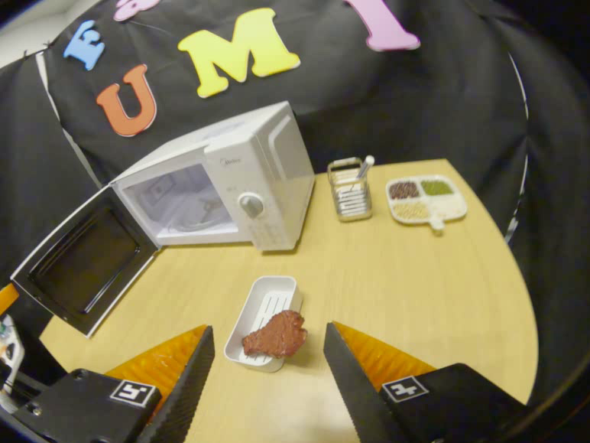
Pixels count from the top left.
The metal utensil holder at [352, 188] is how far from the camera?
A: 105.5 centimetres B: 49.4 centimetres
Answer: B
What depth does the camera see the microwave at [226, 180] at?
A: 56.1 centimetres B: 36.8 centimetres
Answer: B
camera to the wooden table at [417, 288] distance pls
A: 20.8 centimetres B: 31.4 centimetres
Answer: B
